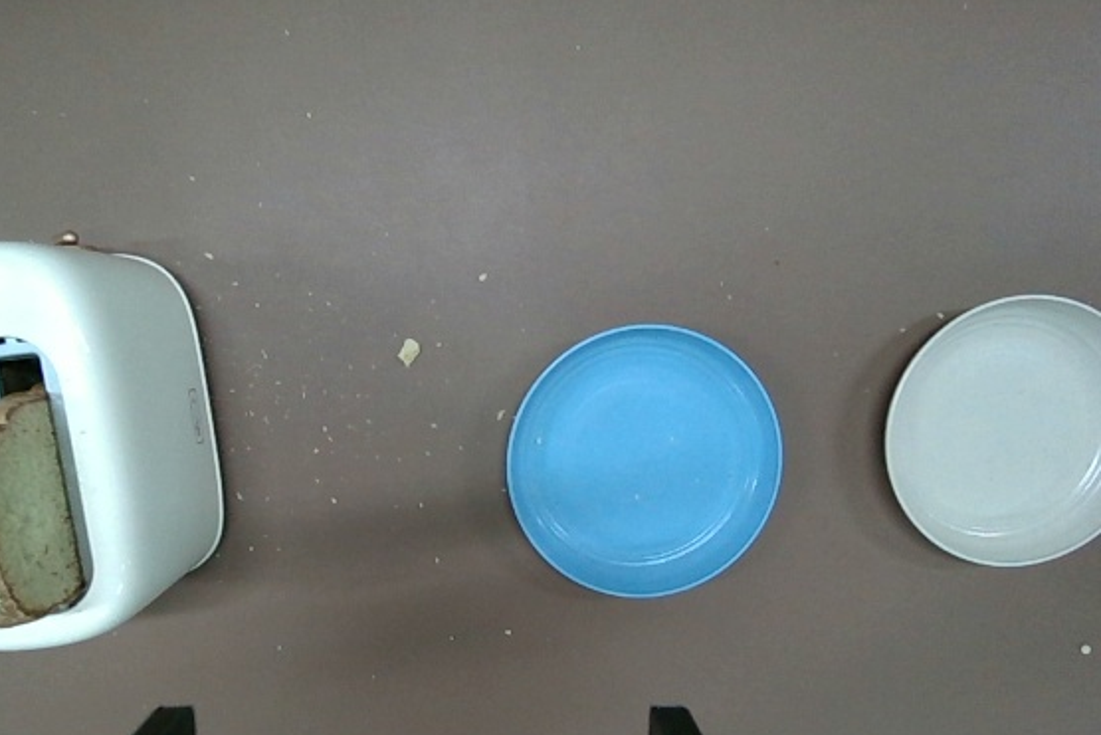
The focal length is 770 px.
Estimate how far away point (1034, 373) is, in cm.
56.0
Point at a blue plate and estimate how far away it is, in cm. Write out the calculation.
Pixel: (646, 452)
Edges: (507, 461), (781, 461)
Span in pixels = 781 − 507 = 274 px
Physical span ≈ 19.9 cm
Depth = focal length × physical span ÷ span in pixels = 770 × 19.9 ÷ 274 = 55.9 cm
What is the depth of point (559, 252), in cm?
55.2
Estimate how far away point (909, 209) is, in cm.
55.1
